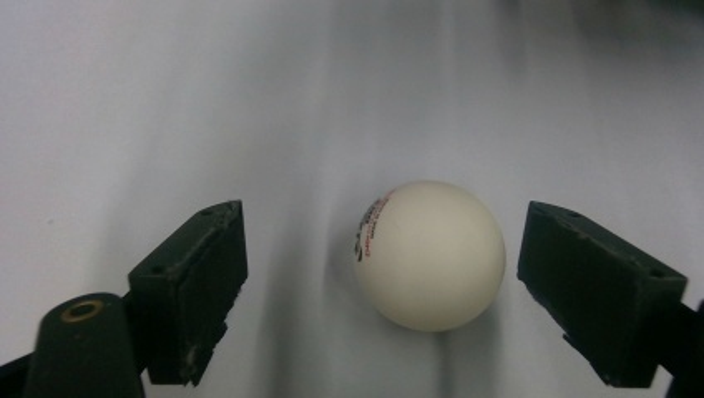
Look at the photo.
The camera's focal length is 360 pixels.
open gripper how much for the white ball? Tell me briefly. About 3.6 cm.
